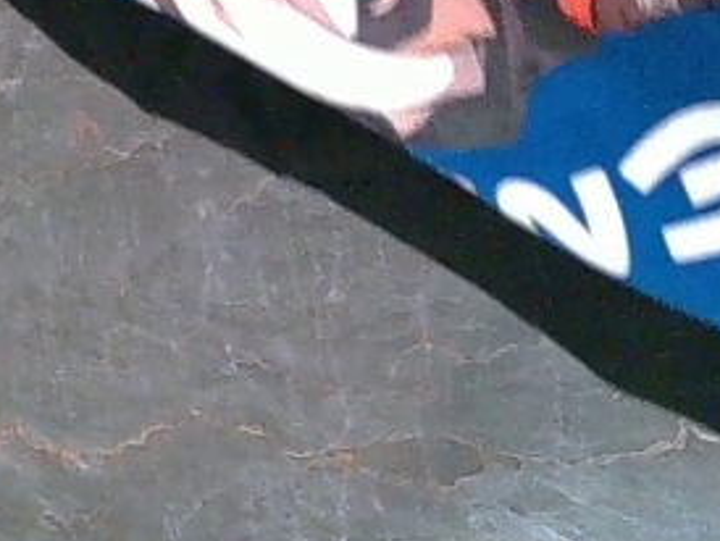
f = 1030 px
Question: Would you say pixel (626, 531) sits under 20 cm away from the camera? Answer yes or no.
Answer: no

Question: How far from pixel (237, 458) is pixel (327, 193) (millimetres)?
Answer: roughly 115 mm

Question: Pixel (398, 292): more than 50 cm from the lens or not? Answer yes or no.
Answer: no

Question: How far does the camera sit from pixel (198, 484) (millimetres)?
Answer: roughly 420 mm

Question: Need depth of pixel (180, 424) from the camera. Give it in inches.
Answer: roughly 16.6 in

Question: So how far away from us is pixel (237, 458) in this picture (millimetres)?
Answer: roughly 404 mm

